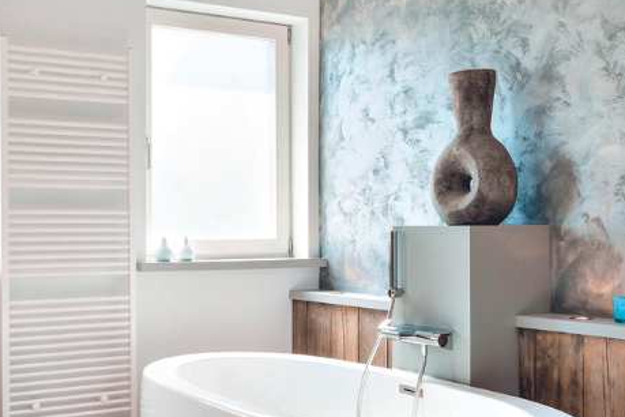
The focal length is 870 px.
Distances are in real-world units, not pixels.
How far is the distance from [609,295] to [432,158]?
94 cm

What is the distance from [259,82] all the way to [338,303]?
1.19 m

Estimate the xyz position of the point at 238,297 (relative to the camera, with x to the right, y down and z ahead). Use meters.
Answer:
(-0.34, 0.42, 4.03)

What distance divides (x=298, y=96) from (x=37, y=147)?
1.42 meters

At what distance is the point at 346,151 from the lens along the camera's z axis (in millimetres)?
4130

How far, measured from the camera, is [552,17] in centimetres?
321

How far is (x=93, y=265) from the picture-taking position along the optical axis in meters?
3.54

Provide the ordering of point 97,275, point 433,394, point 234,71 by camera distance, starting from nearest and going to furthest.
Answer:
point 433,394 < point 97,275 < point 234,71

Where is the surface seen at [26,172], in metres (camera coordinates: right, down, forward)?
(-1.14, -0.15, 3.39)

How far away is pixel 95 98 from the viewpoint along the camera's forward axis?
3578 mm

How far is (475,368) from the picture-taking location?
301cm

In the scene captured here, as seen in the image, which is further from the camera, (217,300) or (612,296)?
(217,300)

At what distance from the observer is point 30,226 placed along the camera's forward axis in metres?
3.39

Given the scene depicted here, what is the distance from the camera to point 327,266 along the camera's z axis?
4.26 metres

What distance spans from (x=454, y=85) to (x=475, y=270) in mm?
690

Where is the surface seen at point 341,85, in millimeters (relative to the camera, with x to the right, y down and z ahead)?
(125, -574, 4188)

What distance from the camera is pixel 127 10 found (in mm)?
3741

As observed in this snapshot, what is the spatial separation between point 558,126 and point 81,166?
72.3 inches

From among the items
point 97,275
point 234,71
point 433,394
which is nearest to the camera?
point 433,394

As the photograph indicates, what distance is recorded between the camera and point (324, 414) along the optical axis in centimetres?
335

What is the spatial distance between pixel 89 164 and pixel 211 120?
0.80m

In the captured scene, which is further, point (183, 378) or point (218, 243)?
point (218, 243)

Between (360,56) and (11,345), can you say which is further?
(360,56)
